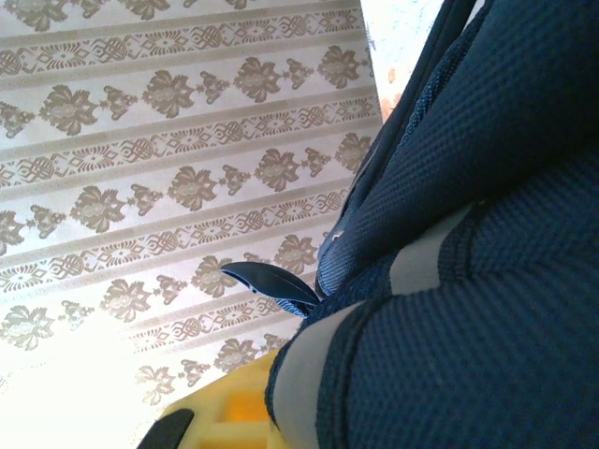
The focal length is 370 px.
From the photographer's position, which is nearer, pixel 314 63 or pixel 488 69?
pixel 488 69

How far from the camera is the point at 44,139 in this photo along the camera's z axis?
496 mm

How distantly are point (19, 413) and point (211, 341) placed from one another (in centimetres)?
28.4

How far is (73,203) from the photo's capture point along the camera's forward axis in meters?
0.514

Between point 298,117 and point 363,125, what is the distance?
0.114 meters

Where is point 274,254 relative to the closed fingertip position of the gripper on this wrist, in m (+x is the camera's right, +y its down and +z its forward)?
(-0.046, 0.014, 0.503)

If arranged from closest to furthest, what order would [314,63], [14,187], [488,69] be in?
[488,69]
[14,187]
[314,63]

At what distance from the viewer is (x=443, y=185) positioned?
0.195 ft

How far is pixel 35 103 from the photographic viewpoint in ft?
1.607

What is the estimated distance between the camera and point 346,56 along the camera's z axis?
0.594 m

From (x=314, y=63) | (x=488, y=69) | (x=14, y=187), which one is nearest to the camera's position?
(x=488, y=69)

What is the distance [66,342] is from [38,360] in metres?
0.044

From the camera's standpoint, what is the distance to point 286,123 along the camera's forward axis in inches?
22.83

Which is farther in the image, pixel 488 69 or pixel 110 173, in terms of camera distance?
pixel 110 173

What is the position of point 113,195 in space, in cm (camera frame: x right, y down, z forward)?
(-27.3, -4.2, 52.6)

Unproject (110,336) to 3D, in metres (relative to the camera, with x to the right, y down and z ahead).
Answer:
(-0.287, 0.168, 0.544)

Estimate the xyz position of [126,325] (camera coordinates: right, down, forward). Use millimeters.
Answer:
(-265, 153, 548)

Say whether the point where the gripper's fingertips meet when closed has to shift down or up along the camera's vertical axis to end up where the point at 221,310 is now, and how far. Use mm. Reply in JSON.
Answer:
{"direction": "down", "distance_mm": 102}

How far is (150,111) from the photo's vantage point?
52.7cm

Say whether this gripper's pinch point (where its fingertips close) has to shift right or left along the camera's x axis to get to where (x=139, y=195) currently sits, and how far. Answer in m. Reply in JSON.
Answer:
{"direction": "left", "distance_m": 0.240}

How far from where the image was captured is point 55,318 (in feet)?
1.713

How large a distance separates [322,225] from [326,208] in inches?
1.19

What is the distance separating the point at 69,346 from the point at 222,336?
8.67 inches

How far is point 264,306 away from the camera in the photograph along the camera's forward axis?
600 millimetres

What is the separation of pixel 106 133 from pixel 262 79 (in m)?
0.242

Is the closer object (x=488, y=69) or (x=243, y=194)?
(x=488, y=69)

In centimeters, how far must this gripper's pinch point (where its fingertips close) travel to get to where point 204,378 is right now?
56.1
